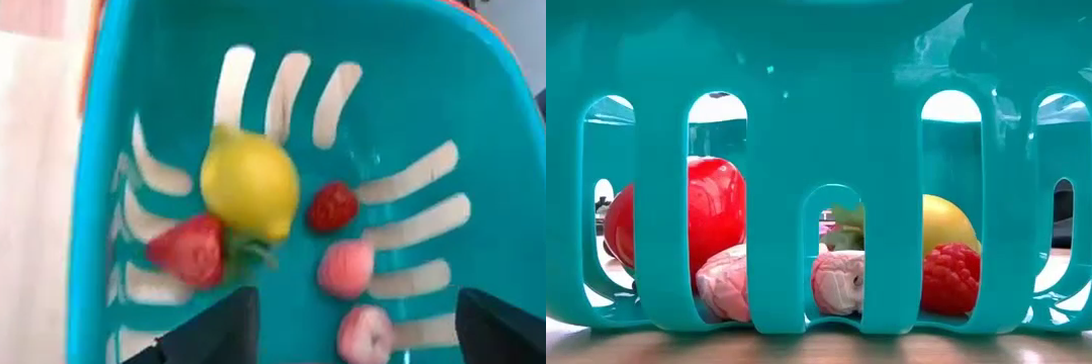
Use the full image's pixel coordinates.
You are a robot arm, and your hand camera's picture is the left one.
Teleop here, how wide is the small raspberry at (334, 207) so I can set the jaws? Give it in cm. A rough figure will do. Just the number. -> 3
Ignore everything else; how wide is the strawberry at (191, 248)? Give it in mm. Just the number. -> 34
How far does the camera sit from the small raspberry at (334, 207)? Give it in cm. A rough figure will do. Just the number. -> 24
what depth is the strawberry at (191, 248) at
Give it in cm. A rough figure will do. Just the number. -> 20
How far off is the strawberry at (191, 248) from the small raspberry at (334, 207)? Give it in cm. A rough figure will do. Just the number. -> 8
